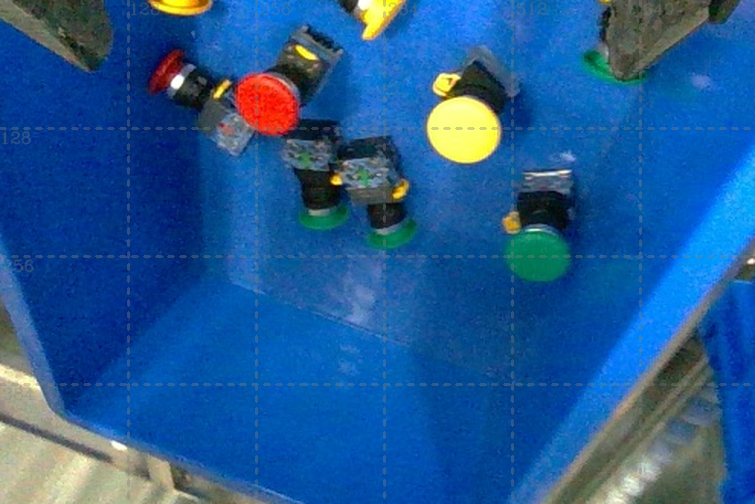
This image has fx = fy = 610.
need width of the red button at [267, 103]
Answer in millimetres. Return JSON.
{"result_mm": 40}
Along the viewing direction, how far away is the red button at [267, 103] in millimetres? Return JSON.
{"result_mm": 353}
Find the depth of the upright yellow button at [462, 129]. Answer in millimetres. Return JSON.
{"result_mm": 323}
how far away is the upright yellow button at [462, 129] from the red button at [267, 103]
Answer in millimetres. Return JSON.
{"result_mm": 116}
